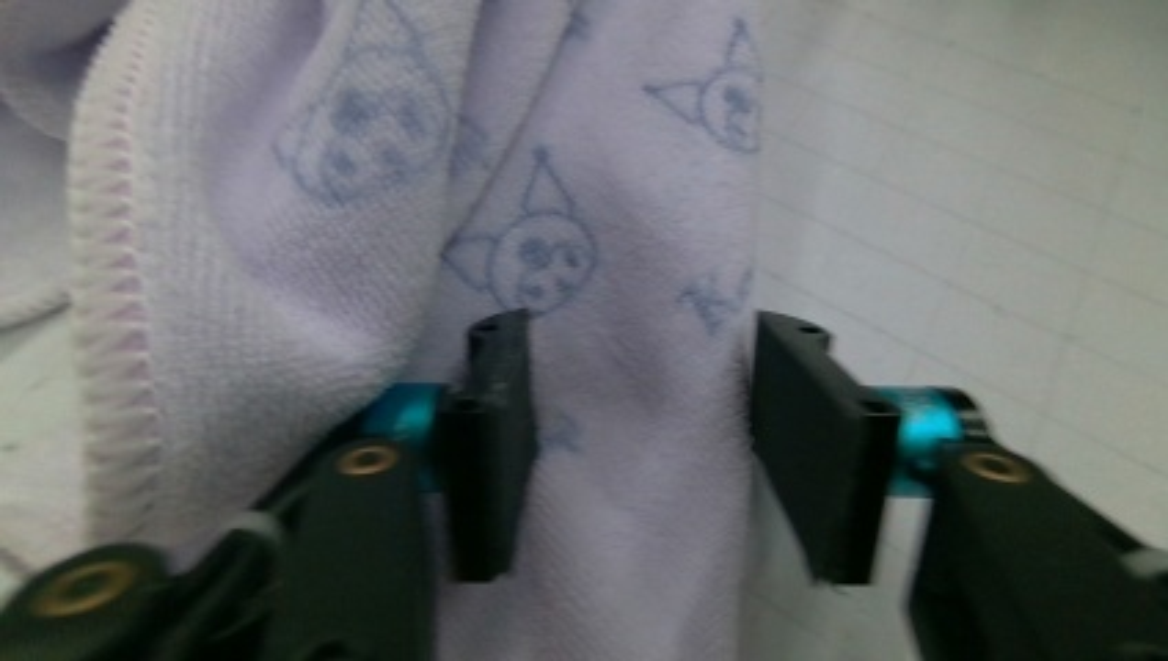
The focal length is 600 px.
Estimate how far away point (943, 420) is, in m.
0.076
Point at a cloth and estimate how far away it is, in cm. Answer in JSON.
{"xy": [370, 172], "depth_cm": 7.8}
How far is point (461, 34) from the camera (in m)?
0.085
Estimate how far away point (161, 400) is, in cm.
6.5
